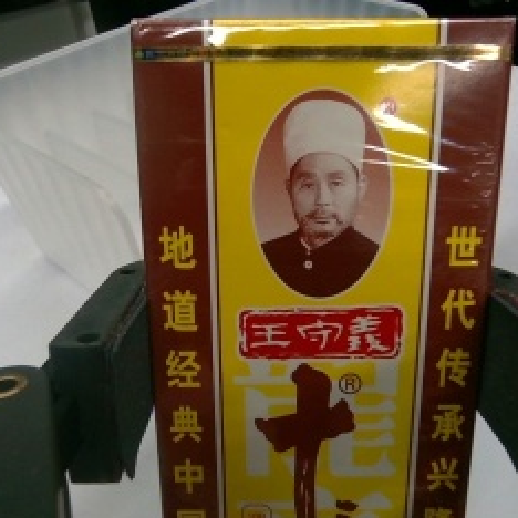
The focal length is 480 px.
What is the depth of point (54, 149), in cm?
24.5
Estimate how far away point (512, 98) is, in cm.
40.0
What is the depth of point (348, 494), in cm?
8.2
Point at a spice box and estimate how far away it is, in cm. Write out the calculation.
Pixel: (322, 275)
Opposite edges: (147, 274), (490, 274)
Apparent span = 490 - 147 = 343 px
Actual span ≈ 5.3 cm
Depth = focal length × actual span / apparent span = 480 × 5.3 / 343 = 7.4 cm
